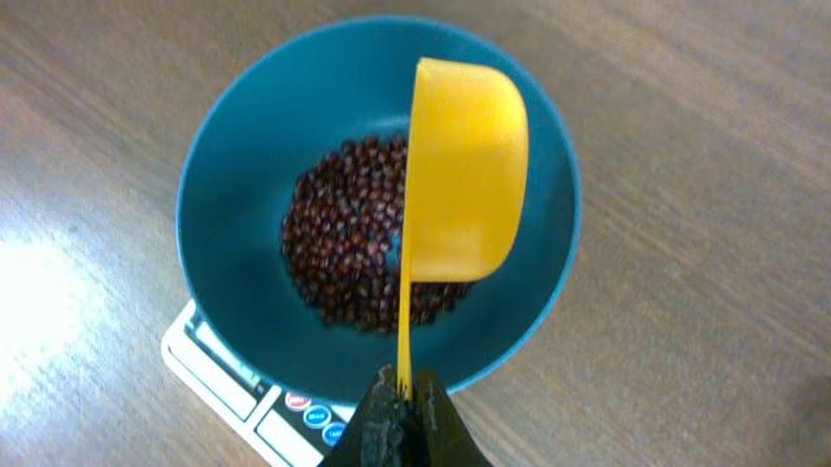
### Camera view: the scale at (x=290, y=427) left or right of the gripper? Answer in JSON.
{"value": "left"}

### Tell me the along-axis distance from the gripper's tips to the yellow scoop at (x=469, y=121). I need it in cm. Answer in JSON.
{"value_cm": 4.2}

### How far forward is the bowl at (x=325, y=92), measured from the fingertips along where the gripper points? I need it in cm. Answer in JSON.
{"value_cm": 16.0}

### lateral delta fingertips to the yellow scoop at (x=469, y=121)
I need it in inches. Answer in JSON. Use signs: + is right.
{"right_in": 0.6}

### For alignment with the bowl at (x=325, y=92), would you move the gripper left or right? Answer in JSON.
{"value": "left"}

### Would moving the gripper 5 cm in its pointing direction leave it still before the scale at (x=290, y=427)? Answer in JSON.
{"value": true}

